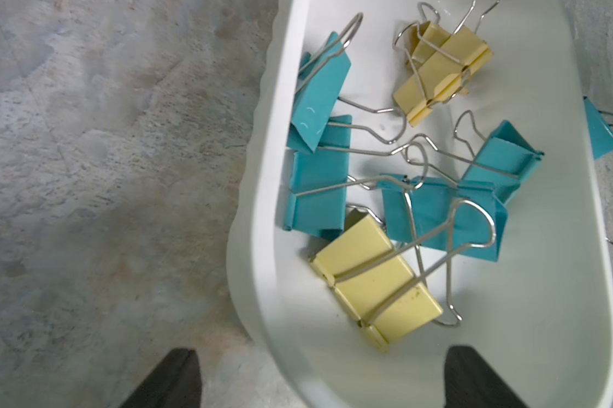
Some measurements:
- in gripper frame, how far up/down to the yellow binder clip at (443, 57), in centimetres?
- Shift 4.3 centimetres up.
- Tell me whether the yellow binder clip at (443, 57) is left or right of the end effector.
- From what I can see, right.
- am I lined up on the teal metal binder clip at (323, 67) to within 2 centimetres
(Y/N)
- N
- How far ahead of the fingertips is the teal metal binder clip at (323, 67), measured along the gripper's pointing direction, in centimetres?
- Looks like 10.0 centimetres.
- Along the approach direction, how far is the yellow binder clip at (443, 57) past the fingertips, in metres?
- The yellow binder clip at (443, 57): 0.143 metres.
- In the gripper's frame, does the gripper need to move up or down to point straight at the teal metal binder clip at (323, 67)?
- Shift up.
